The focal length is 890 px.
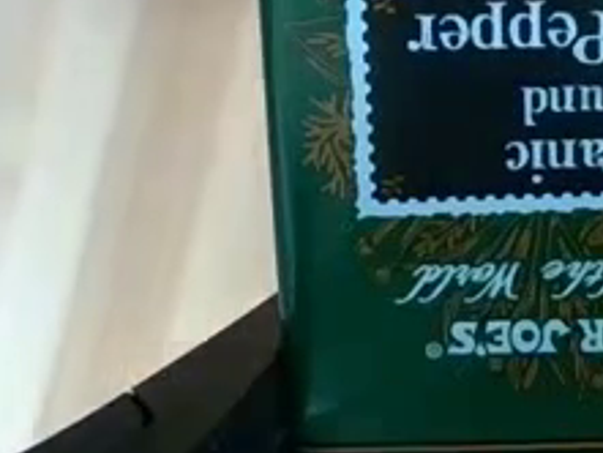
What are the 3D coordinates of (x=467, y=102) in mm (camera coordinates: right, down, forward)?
(14, -10, 73)

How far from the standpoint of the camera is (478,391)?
0.260 feet

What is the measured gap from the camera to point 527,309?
76 millimetres

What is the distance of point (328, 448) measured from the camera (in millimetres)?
84

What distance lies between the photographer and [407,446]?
0.082 meters

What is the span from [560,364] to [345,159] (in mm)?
26

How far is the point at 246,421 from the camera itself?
0.080 metres

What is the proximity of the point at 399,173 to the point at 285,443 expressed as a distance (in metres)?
0.029

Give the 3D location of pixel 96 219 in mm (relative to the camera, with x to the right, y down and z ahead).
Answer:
(-49, -2, 241)

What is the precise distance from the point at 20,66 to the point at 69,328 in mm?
67

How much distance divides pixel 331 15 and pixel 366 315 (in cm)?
2.6

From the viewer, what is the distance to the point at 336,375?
0.082 metres

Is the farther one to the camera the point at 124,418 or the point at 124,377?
the point at 124,377

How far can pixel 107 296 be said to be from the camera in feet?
0.792

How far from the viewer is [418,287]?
0.255ft

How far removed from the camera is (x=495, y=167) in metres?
0.074

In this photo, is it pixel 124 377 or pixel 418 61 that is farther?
pixel 124 377

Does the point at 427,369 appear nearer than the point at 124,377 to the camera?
Yes

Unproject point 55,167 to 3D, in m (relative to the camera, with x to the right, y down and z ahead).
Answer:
(-0.059, -0.015, 0.241)

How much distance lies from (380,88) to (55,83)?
18.0 centimetres
